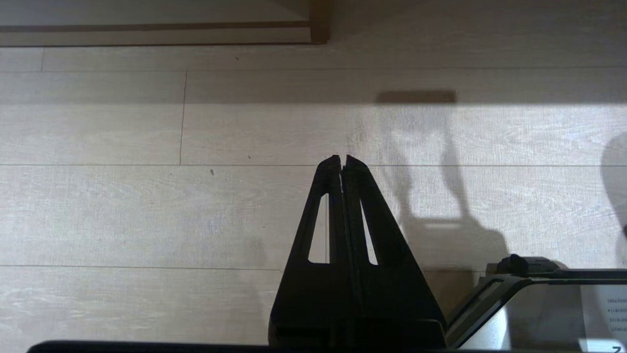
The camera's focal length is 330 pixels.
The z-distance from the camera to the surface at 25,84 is 66.4 cm.
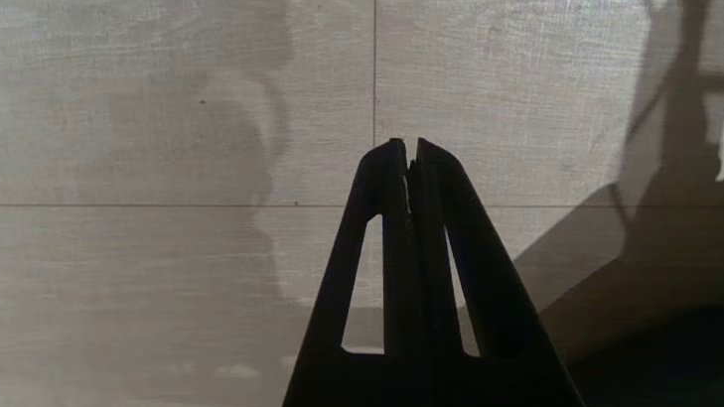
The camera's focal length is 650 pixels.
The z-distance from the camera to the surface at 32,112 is 44.0 cm.
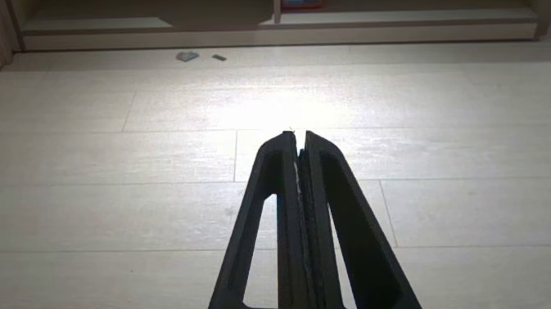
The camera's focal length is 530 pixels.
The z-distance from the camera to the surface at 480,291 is 91.8 cm.
